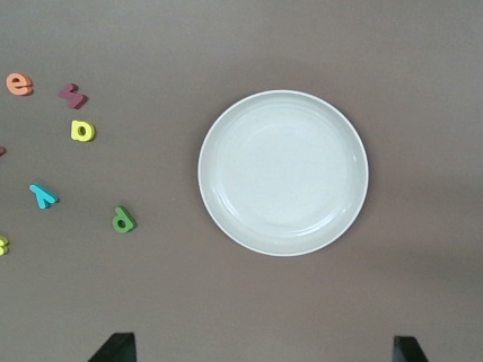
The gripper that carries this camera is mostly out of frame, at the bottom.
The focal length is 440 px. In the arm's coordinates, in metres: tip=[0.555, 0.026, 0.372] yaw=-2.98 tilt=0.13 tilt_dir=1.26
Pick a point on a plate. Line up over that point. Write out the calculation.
Plate: pixel (283, 159)
Going straight down, the gripper lands at: (303, 165)
Error right in the picture ~ -0.023 m
Error up in the picture ~ 0.007 m
Picture right, in the arm's axes = (cos(yaw), sin(yaw)) = (cos(-2.98), sin(-2.98)) = (-0.987, -0.161)
Picture up, in the arm's axes = (-sin(yaw), cos(yaw)) = (0.161, -0.987)
Move = error right * picture right + error up * picture up = -0.023 * (-0.987, -0.161) + 0.007 * (0.161, -0.987) = (0.024, -0.003) m
New position = tip + move = (0.555, 0.026) + (0.024, -0.003) = (0.579, 0.023) m
Length of the move = sqrt(0.024**2 + (-0.003)**2) = 0.024 m
Lined up already (within 0.02 m)? 0.024 >= 0.02, so no
